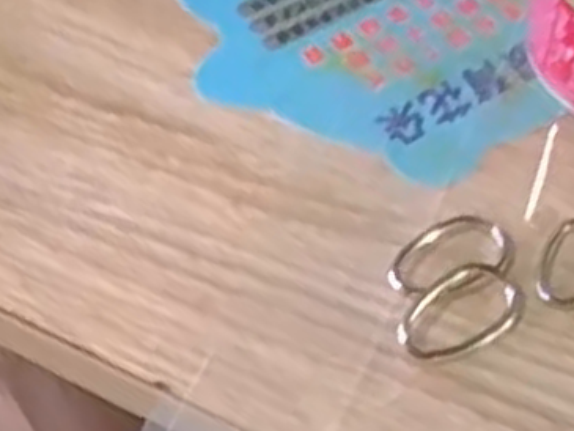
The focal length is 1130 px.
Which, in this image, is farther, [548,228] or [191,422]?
[548,228]

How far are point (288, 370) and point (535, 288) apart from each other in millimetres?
67

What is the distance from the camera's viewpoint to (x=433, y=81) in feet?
1.07

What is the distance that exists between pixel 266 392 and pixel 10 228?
0.08 meters

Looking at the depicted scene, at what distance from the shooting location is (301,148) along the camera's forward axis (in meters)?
0.32

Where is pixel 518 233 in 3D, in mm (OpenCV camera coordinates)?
(61, 5, 297)

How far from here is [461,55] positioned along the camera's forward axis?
329 mm

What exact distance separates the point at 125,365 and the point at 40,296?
29mm

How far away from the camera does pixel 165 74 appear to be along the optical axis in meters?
0.33

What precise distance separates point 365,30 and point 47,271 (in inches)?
4.62

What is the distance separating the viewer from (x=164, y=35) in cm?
33.3

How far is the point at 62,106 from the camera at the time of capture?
320 mm

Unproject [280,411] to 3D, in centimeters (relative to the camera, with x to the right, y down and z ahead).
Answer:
(-0.1, 4.7, 27.1)

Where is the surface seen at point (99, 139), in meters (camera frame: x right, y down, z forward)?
(-0.051, -0.021, 0.315)

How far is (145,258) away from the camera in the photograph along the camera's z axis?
296 millimetres

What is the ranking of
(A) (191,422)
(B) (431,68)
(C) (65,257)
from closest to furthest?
(A) (191,422), (C) (65,257), (B) (431,68)

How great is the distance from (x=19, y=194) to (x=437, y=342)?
117 mm

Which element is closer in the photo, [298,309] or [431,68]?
[298,309]

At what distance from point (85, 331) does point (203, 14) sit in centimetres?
10.6

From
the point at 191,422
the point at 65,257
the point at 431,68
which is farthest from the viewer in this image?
the point at 431,68

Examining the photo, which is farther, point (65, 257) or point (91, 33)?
point (91, 33)

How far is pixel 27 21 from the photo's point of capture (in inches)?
13.25

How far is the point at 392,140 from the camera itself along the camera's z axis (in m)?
0.31
